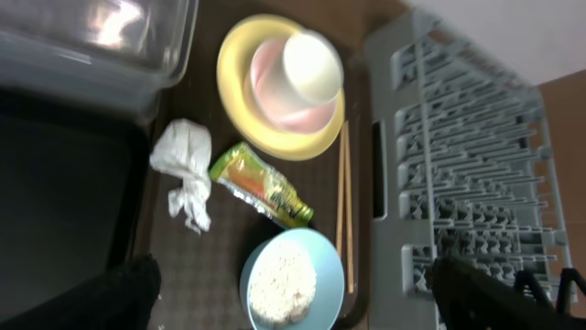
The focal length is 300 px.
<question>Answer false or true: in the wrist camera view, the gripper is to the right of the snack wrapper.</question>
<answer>True</answer>
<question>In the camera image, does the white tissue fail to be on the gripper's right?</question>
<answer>Yes</answer>
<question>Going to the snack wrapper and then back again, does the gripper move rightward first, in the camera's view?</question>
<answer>No</answer>
